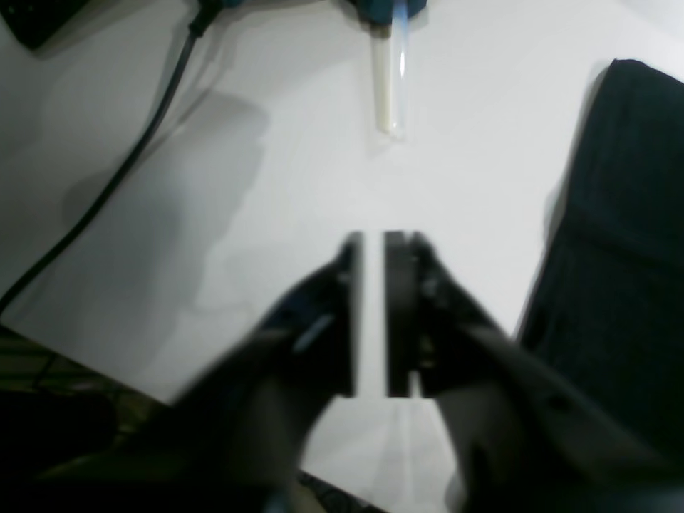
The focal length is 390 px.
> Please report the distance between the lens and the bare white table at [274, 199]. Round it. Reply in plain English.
I'd say 0.29 metres.
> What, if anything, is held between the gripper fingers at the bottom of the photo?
The gripper is not holding anything between its fingers.
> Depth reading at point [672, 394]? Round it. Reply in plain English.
0.21 metres, roughly.
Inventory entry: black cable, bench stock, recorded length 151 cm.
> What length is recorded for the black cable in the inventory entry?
151 cm
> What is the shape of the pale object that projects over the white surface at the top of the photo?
Long, narrow and straight
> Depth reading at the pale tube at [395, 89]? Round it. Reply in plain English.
Depth: 0.29 metres.
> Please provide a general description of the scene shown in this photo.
A white work surface is viewed from above, with the blurred dark fingers of a gripper reaching in from the bottom. Dark fabric lies on the right, a black cable curves along the left, and a pale, narrow object projects from a dark item at the top. The area beyond the lower left edge of the surface is dark and cluttered.
